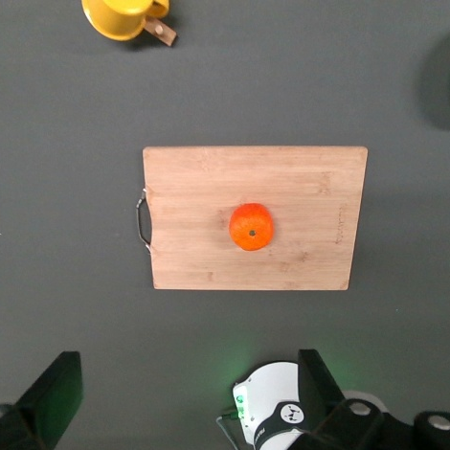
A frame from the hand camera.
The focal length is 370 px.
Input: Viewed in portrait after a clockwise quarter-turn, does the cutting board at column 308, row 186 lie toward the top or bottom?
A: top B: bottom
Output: B
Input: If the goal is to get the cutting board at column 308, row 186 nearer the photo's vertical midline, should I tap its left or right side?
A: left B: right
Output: B
